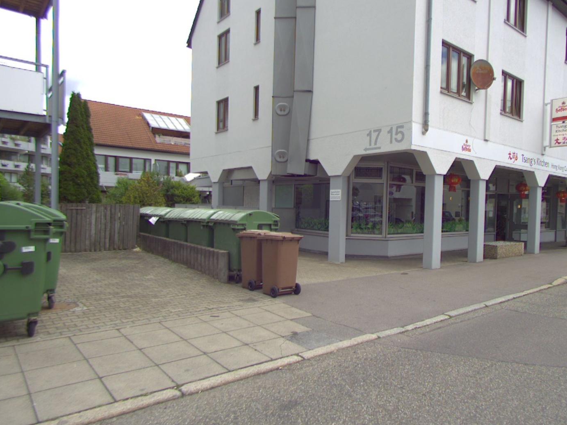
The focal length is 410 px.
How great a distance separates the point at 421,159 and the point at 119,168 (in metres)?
29.1

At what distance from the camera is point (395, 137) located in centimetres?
1011

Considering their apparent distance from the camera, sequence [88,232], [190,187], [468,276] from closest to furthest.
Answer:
1. [468,276]
2. [88,232]
3. [190,187]

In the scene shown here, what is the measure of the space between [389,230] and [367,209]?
3.81 meters

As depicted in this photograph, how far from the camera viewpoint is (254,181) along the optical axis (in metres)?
18.2

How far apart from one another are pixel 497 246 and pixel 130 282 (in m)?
10.9

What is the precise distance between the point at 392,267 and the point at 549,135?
8952mm

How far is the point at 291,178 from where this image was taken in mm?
15911

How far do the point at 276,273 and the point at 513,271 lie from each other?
21.8 ft

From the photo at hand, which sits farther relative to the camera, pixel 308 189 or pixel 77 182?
pixel 308 189

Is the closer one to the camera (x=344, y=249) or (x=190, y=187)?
(x=344, y=249)

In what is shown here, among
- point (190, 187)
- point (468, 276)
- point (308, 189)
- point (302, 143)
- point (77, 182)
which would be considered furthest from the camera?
point (190, 187)

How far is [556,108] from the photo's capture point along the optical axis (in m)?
14.0

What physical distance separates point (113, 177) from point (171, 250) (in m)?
24.5

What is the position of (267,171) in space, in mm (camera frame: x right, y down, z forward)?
(-579, -1428, 14764)

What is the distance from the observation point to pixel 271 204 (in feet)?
49.0

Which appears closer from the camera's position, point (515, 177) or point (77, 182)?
point (77, 182)

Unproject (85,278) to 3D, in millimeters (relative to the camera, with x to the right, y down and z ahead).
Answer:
(-3776, 1218, 8027)

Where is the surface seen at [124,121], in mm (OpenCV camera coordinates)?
(-14000, -7807, 36923)

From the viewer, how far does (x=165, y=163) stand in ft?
119

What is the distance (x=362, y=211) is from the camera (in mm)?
17062

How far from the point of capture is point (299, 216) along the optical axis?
1767cm

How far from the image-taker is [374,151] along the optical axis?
421 inches
